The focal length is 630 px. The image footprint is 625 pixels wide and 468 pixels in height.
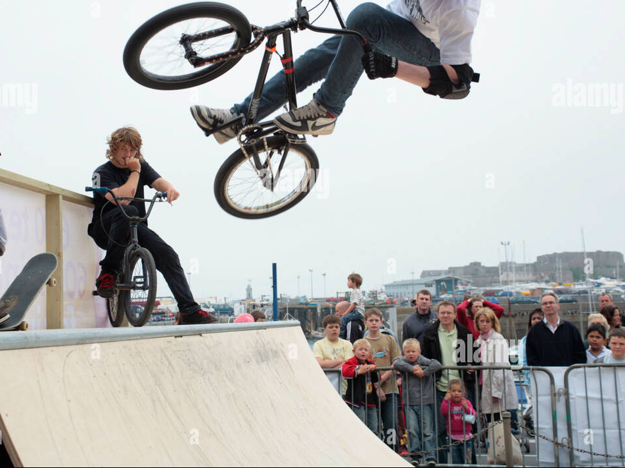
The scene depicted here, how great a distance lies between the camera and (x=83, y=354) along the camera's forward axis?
2654 mm

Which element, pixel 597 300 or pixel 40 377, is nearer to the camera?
pixel 40 377

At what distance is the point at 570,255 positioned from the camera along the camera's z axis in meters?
38.5

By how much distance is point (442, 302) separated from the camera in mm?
6663

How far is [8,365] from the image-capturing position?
2077 millimetres

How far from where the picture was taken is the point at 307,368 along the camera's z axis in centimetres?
529

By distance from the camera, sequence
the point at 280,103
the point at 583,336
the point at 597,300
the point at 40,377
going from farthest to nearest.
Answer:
the point at 597,300, the point at 583,336, the point at 280,103, the point at 40,377

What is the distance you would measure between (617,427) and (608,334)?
1616mm

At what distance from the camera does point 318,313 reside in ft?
75.8

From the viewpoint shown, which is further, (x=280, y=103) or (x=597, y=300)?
(x=597, y=300)

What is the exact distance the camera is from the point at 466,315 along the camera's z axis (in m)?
7.27

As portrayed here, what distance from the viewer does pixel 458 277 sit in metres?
36.0

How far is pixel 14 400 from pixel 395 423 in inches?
190

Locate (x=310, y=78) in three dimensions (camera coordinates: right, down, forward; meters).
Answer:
(-0.02, -1.19, 4.74)

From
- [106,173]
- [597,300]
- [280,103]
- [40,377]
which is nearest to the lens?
[40,377]

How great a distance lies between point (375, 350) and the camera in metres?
6.71

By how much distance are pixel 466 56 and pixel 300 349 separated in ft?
9.17

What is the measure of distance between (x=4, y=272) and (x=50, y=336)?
273cm

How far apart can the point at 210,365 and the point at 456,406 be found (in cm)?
318

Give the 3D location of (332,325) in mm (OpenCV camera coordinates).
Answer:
(220, 1005, 6921)

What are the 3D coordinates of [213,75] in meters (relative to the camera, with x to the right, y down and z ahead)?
(-0.75, -1.20, 4.70)

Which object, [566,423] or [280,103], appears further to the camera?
[566,423]

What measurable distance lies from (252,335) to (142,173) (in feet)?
6.82
